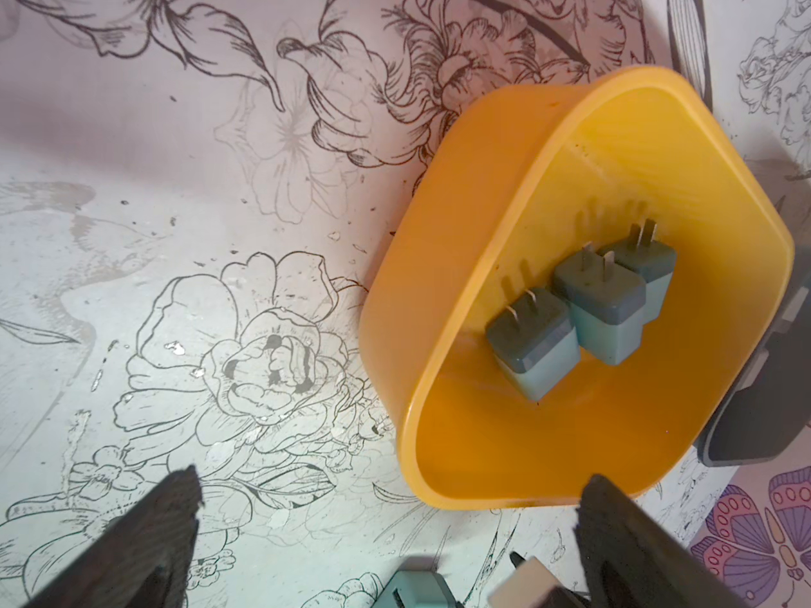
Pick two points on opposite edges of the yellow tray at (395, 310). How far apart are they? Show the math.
Real size ≈ 16.1 cm
Edges: (431, 505), (696, 92)
Size in pixels = √((696 - 431)² + (505 - 92)²) = 491 px
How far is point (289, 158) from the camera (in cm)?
15.6
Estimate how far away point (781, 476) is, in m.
0.622
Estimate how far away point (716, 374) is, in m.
0.270
